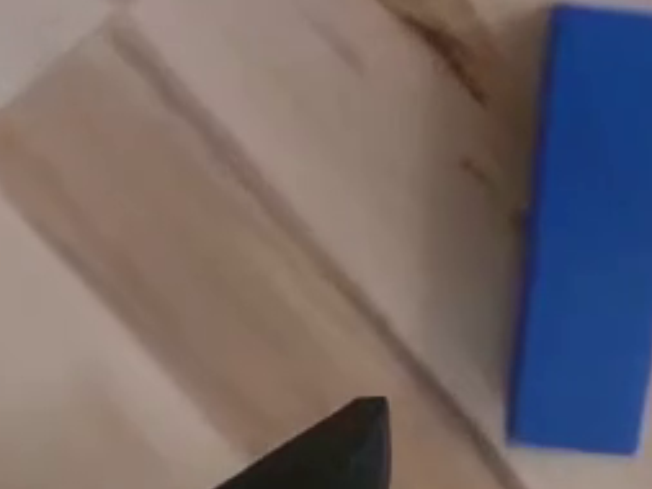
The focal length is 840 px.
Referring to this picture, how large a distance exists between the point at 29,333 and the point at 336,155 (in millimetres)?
70

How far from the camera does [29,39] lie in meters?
0.16

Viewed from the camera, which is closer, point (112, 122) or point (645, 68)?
point (645, 68)

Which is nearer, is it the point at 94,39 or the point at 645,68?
the point at 645,68

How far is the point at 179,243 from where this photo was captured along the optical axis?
6.37 inches

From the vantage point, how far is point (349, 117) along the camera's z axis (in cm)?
14.8

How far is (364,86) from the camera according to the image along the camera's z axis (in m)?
0.15

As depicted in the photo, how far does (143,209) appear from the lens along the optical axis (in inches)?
6.35

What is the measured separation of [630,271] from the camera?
0.13 metres

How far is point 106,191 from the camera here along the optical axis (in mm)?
161

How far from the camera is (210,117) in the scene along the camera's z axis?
0.502ft

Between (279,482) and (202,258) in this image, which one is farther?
(202,258)

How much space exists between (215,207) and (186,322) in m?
0.02

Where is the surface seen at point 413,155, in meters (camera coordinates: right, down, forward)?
(0.016, -0.016, 0.147)

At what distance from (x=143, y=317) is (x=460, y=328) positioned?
60 mm

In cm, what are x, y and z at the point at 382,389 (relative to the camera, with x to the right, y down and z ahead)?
(1.1, 2.8, 16.3)

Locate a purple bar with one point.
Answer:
(609, 227)

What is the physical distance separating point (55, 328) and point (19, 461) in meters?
0.03
